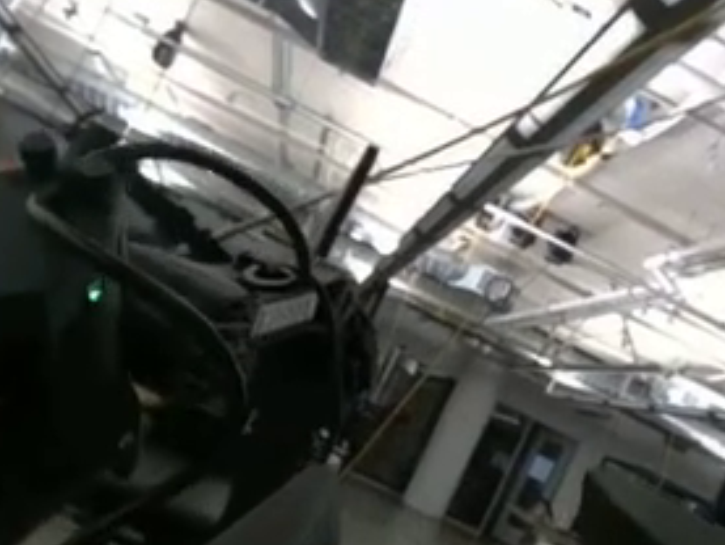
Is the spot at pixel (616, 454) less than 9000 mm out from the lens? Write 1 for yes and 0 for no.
1
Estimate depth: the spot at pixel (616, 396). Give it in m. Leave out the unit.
4.688
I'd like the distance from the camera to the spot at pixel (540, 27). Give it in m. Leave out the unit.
3.062
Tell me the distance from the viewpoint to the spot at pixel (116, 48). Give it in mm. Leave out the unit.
4555
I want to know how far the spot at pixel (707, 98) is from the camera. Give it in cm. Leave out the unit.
300.0
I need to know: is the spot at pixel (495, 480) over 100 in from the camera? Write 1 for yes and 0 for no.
1
